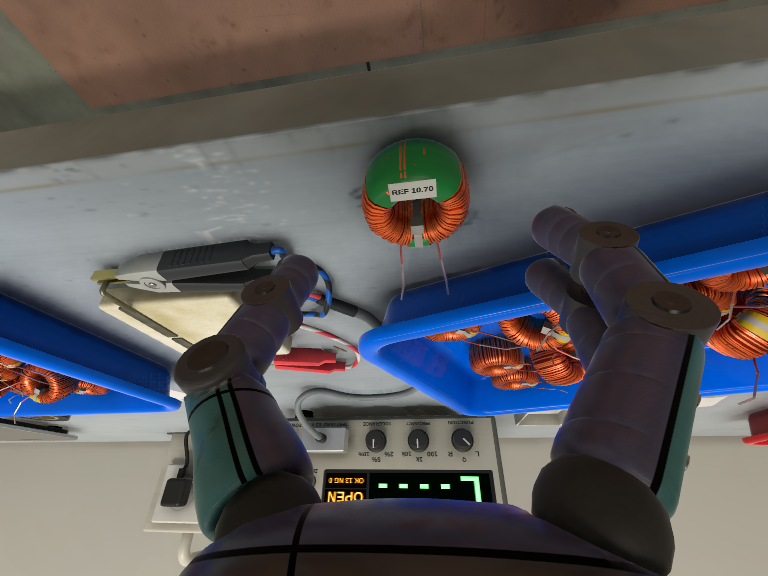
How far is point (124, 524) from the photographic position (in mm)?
686

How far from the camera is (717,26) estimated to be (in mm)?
99

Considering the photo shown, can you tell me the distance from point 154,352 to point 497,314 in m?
0.274

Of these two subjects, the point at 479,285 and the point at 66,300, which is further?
the point at 66,300

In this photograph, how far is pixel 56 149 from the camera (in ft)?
0.408

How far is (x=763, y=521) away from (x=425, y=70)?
847mm

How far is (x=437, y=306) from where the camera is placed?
0.165 meters

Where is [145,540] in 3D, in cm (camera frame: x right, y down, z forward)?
(-46.4, 49.1, 66.5)

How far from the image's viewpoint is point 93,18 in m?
0.671

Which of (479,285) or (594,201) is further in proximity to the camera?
(479,285)

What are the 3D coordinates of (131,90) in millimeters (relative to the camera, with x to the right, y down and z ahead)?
(-584, -457, 790)

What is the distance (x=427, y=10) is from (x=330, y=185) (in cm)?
72.9

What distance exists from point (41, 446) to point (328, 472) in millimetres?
859

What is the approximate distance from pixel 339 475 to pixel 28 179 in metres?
0.378

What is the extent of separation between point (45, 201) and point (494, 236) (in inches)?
7.20

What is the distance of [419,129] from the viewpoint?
0.349ft

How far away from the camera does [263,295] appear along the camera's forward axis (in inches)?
3.21

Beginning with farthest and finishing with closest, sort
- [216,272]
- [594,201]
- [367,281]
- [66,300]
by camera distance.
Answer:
1. [66,300]
2. [367,281]
3. [216,272]
4. [594,201]

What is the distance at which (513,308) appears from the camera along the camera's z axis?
5.31 inches

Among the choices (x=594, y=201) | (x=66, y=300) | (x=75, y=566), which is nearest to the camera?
(x=594, y=201)

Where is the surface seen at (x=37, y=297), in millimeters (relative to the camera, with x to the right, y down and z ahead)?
(-204, 6, 202)

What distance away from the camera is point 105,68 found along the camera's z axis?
0.750 m
